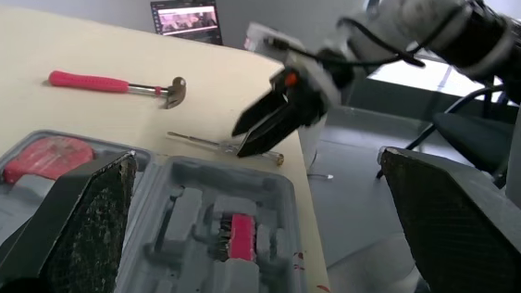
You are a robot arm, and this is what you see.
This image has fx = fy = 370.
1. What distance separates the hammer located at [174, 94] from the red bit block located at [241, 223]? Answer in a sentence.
The distance separating the hammer located at [174, 94] and the red bit block located at [241, 223] is roughly 248 mm.
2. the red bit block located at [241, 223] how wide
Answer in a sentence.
Width-wise, the red bit block located at [241, 223] comes in at 16 mm.
